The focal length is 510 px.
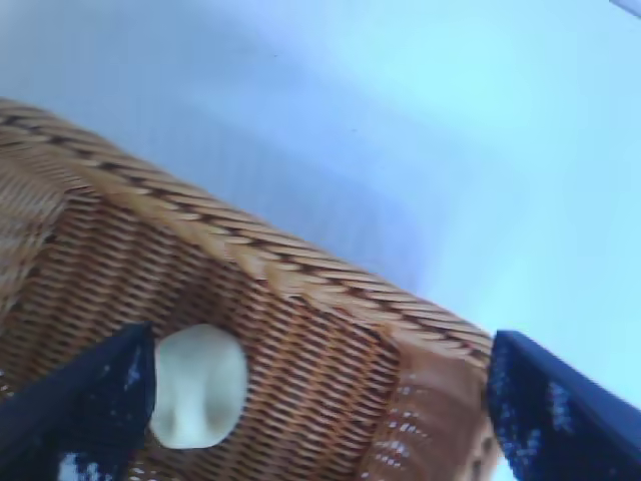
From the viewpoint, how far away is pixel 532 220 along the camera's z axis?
0.306 m

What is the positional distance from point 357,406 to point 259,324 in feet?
0.243

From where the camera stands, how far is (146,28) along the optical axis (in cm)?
29.4

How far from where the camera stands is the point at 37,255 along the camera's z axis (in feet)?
0.950

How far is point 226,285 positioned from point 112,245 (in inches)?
2.66

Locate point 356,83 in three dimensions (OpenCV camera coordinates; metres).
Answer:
(0.019, -0.085, 0.301)

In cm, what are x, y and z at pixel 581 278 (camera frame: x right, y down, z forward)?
(15.3, 2.9, 30.9)

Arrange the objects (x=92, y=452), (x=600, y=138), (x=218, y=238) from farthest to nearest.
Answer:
(x=600, y=138) > (x=218, y=238) > (x=92, y=452)

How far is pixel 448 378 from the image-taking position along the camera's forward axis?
25.2cm

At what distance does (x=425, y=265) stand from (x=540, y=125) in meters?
0.107

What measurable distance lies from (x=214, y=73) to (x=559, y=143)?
206mm

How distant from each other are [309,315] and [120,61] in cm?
18.0

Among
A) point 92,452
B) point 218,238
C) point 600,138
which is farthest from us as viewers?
point 600,138

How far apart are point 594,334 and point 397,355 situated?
119 millimetres

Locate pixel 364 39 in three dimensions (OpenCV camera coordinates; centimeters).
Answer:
(2.3, -11.1, 30.1)

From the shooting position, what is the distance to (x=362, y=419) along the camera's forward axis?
0.986 ft

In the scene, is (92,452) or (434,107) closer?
(92,452)

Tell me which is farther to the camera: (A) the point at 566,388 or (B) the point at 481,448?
(B) the point at 481,448

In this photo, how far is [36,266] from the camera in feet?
0.952

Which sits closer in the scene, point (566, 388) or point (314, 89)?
point (566, 388)

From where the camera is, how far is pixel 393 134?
302 mm

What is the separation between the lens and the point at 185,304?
0.295 m

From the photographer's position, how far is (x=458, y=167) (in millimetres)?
304
